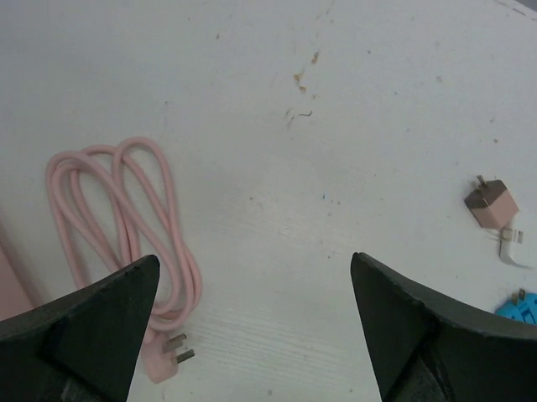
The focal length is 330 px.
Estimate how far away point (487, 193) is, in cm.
37.0
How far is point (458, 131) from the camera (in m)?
0.398
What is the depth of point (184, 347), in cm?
30.0
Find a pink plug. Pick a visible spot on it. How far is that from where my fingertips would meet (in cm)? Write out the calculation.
Where the fingertips would meet: pixel (255, 257), depth ≈ 14.8 cm
Pink plug: pixel (161, 360), depth ≈ 26.3 cm
Forward = object depth - fingertip depth = 26.3 - 14.8 = 11.5 cm
Right of the fingertips ≈ -8.3 cm
Down from the fingertips ≈ 10.3 cm
Total distance = √(forward² + right² + down²) = √(11.5² + (-8.3)² + 10.3²) = 17.5 cm
